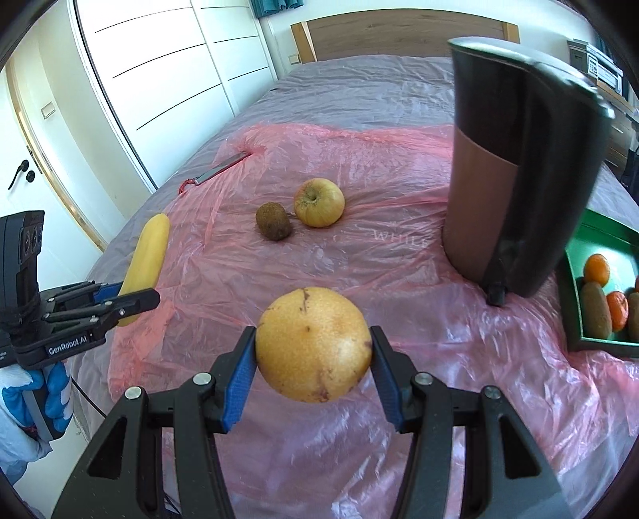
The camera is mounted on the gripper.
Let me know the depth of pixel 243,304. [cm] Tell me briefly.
About 26.4 cm from the camera.

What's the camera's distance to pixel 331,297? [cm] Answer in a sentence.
That's 10.6 cm.

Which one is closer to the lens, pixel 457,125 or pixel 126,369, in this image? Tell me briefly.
Should be pixel 457,125.

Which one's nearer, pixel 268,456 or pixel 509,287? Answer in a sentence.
Pixel 268,456 is closer.

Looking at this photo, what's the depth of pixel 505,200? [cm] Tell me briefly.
14.0 cm or so.

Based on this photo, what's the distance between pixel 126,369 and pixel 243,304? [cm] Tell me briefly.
About 19.2 cm apart.

